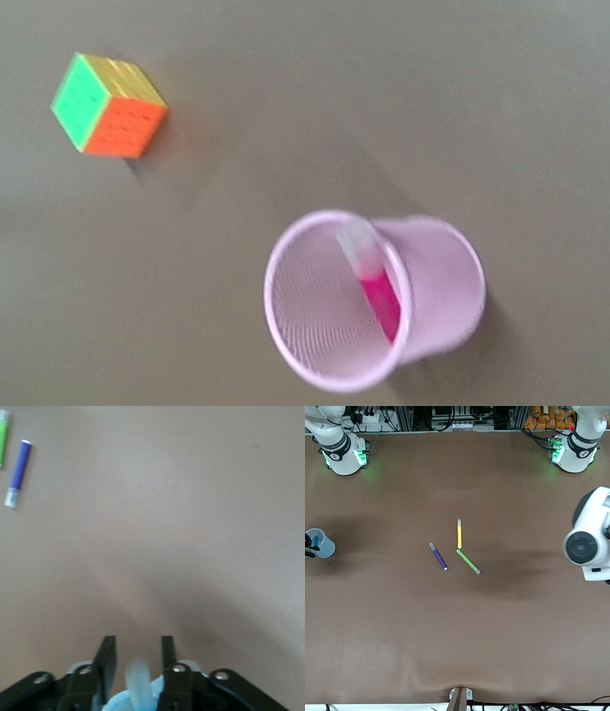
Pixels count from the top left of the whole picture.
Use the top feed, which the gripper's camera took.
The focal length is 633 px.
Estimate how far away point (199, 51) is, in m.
0.515
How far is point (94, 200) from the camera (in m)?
0.607
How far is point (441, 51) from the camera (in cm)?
38.3
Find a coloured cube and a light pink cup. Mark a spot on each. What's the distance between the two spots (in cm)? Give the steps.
Coloured cube: at (106, 107), depth ≈ 49.9 cm
Light pink cup: at (449, 291), depth ≈ 33.3 cm
Gap in the image plane ≈ 26.6 cm
Depth gap = 49.9 - 33.3 = 16.6 cm
Straight-line distance = √(gap in the image plane² + depth gap²) = √(26.6² + 16.6²) = 31.4 cm
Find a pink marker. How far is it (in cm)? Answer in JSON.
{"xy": [380, 301], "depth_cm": 34.2}
